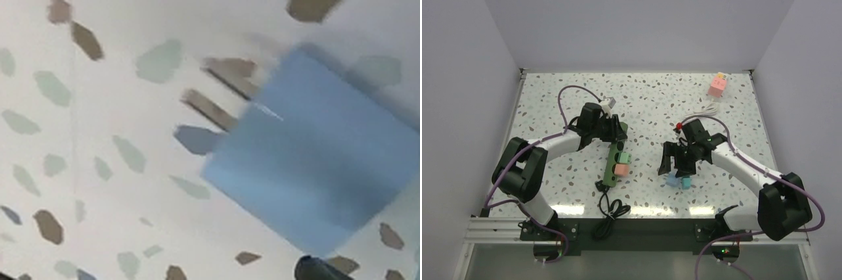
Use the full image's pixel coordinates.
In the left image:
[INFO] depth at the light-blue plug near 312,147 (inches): 6
